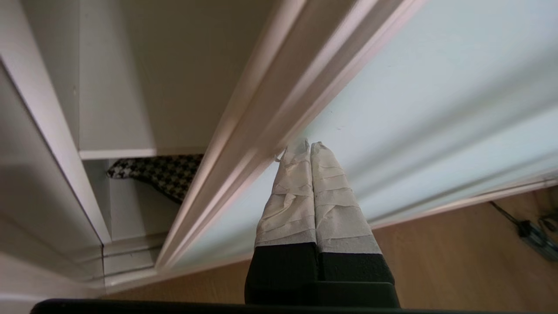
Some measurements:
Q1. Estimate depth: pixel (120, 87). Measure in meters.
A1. approximately 0.325 meters

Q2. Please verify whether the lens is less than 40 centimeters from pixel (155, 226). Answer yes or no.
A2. no

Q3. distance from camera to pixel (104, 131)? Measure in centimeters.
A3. approximately 29.9 centimeters

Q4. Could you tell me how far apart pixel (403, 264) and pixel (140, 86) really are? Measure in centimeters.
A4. approximately 113.6 centimeters

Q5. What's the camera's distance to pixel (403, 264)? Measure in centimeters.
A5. approximately 111.8 centimeters

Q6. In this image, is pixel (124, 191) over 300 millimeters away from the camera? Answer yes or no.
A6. yes

